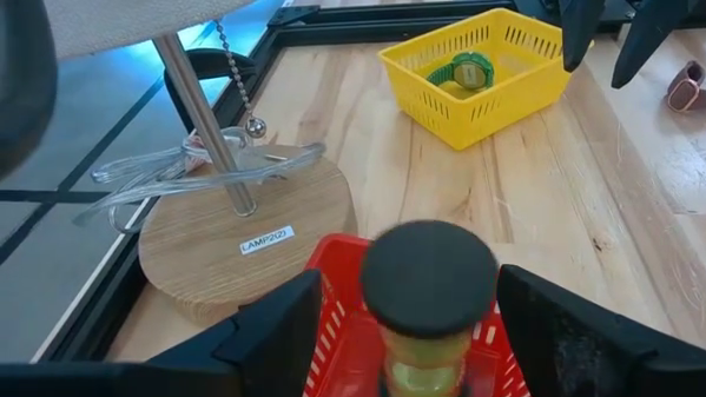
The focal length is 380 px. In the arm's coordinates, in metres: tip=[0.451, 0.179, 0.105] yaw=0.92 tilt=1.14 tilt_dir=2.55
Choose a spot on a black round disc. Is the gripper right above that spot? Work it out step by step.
Black round disc: pixel (430, 264)
Spot straight below the gripper: (417, 304)
Error right in the image ~ 0.005 m
Error up in the image ~ 0.014 m
Image right, in the arm's axes = (cos(yaw), sin(yaw)) = (cos(0.92), sin(0.92)) = (0.606, 0.796)
Image up, in the arm's axes = (-sin(yaw), cos(yaw)) = (-0.796, 0.606)
Move = error right * image right + error up * image up = 0.005 * (0.606, 0.796) + 0.014 * (-0.796, 0.606) = (-0.008, 0.012) m
Goal = tip + move = (0.451, 0.179) + (-0.008, 0.012) = (0.443, 0.191) m
Length of the move = sqrt((-0.008)**2 + 0.012**2) = 0.014 m
Lined up (within 0.02 m)? 0.014 < 0.02, so yes
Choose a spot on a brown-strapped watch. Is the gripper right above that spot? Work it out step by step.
Brown-strapped watch: pixel (687, 98)
Spot straight below the gripper: (417, 304)
Error right in the image ~ 0.246 m
Error up in the image ~ 0.240 m
Image right, in the arm's axes = (cos(yaw), sin(yaw)) = (cos(0.92), sin(0.92)) = (0.606, 0.796)
Image up, in the arm's axes = (-sin(yaw), cos(yaw)) = (-0.796, 0.606)
Move = error right * image right + error up * image up = 0.246 * (0.606, 0.796) + 0.240 * (-0.796, 0.606) = (-0.042, 0.341) m
Goal = tip + move = (0.451, 0.179) + (-0.042, 0.341) = (0.409, 0.520) m
Length of the move = sqrt((-0.042)**2 + 0.341**2) = 0.344 m
Lined up (within 0.02 m)? 0.344 >= 0.02, so no
